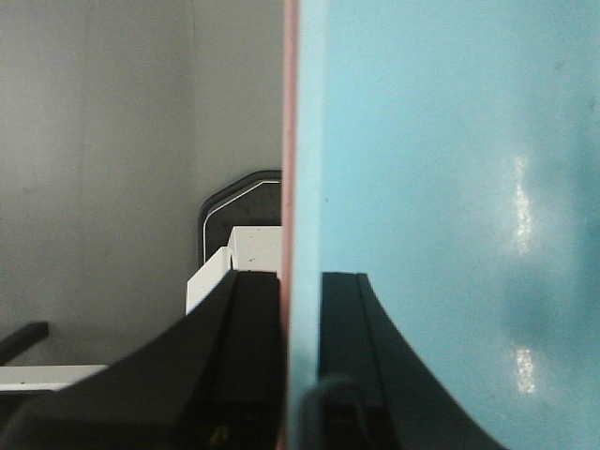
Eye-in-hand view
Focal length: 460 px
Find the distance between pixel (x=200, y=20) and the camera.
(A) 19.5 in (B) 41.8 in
(B)
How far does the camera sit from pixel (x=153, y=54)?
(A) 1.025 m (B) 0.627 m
(A)
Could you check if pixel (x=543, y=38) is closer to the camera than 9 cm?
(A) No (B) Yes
(A)
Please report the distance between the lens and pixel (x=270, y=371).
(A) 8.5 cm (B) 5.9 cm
(A)
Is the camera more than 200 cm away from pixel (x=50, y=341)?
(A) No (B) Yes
(A)
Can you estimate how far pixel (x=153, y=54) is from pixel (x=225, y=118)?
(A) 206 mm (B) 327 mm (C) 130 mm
(A)
